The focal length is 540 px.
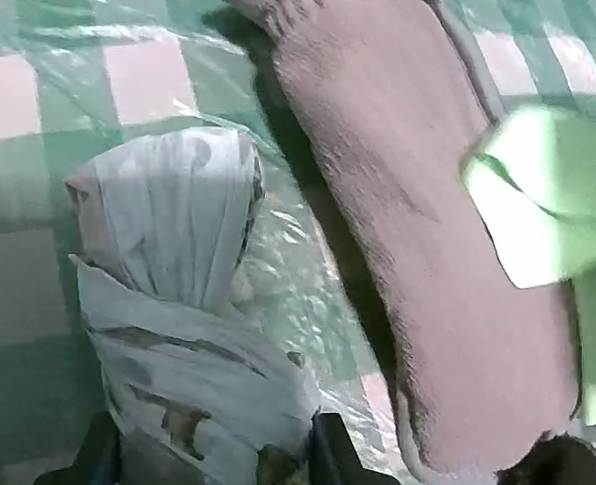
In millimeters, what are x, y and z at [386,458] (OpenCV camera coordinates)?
(32, 72, 172)

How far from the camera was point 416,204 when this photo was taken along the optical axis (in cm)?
15.8

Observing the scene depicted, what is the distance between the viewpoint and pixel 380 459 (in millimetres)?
171

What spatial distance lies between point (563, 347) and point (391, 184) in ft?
0.301

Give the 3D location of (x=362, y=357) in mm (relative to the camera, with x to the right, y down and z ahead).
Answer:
(22, 39, 181)

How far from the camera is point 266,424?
0.104m

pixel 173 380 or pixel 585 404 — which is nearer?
pixel 173 380

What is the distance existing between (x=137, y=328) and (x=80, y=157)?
0.296 ft

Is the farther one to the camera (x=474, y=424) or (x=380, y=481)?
(x=474, y=424)

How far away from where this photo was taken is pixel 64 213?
159 millimetres

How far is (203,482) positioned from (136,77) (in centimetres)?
14.5

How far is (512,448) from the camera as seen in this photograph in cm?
16.6

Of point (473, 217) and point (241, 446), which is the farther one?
point (473, 217)

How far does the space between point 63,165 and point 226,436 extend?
11.1 cm

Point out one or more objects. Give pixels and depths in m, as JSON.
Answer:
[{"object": "checked table", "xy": [5, 97], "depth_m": 0.162}, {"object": "grey plush roll", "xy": [393, 185], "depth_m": 0.159}]

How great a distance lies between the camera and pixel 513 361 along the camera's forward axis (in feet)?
0.551

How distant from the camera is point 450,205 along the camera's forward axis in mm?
161

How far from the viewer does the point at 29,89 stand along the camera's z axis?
0.166 meters
